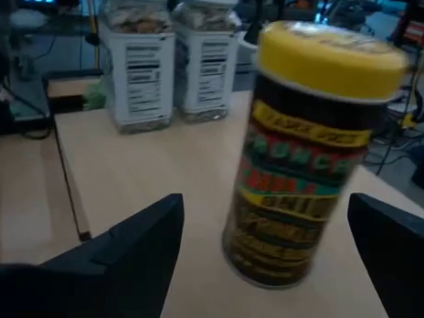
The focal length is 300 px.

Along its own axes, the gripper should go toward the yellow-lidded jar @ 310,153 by 14 mm right and 19 mm up.
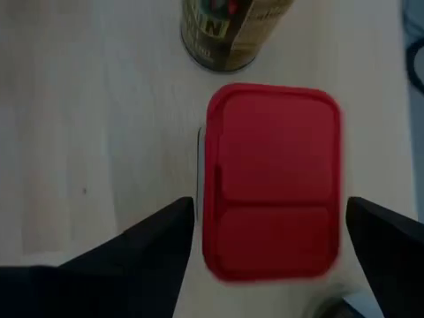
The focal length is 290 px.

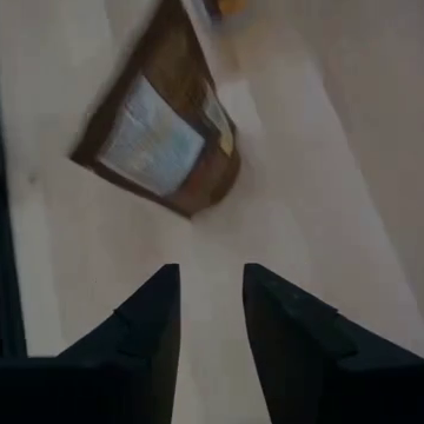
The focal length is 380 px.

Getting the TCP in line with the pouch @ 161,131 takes 17 mm left and 30 mm up.
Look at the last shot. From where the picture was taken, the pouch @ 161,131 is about 168 mm away.
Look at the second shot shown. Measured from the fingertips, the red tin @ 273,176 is 19 mm away.
